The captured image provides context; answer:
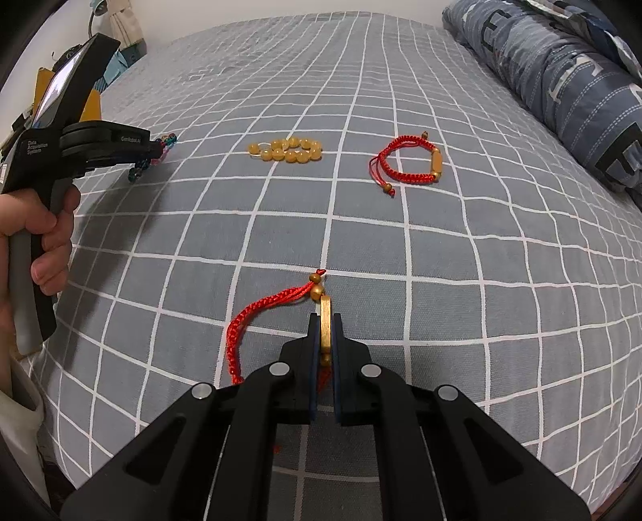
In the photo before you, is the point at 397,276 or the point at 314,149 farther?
the point at 314,149

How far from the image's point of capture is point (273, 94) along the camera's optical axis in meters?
0.277

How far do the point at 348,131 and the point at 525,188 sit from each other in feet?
0.593

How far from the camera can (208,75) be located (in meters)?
0.383

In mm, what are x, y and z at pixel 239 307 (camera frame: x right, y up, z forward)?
(-49, -26, 129)

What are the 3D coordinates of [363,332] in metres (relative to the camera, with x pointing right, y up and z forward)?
(0.018, -0.037, 0.122)

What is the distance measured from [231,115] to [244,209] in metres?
0.175

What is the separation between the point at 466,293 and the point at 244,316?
12.8 cm

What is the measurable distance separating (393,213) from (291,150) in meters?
0.106

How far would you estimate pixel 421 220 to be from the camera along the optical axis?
0.510ft

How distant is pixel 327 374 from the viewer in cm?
10.3

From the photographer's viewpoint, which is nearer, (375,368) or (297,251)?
(375,368)

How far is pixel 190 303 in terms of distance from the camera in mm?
129

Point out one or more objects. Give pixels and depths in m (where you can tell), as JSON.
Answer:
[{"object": "beads", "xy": [166, 142], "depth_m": 0.208}, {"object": "rolled blue duvet", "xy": [561, 80]}, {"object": "yellow bead bracelet", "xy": [289, 150]}, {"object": "red cord bracelet", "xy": [233, 335]}]

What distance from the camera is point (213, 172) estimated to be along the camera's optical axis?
184 millimetres

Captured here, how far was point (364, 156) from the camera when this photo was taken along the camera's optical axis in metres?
0.190

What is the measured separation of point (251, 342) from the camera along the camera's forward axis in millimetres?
120

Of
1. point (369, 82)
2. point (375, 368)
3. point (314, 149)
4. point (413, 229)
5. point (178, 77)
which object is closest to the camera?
point (375, 368)
